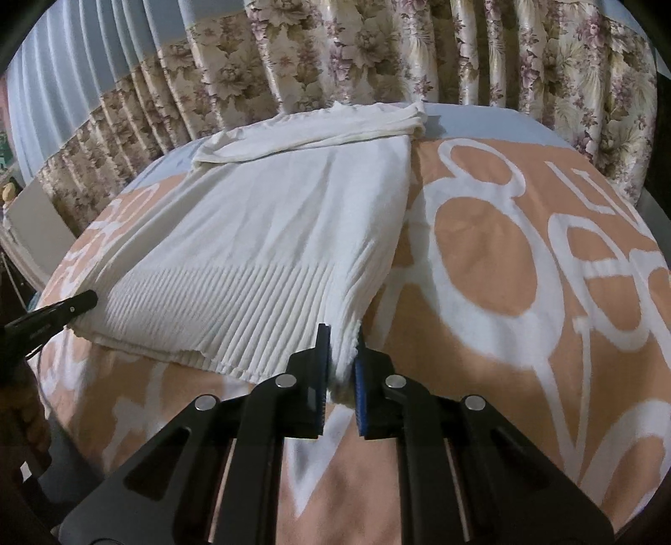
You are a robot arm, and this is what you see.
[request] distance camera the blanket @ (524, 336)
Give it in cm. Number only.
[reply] 11.8
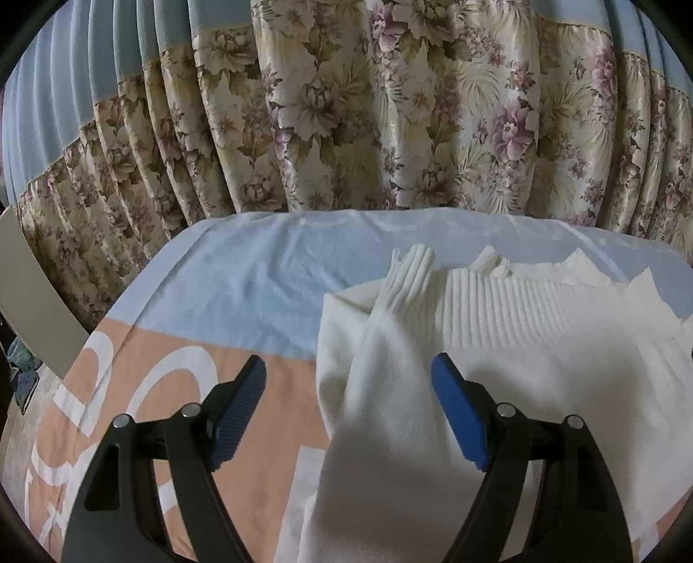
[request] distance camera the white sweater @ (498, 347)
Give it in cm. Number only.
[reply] 16.9
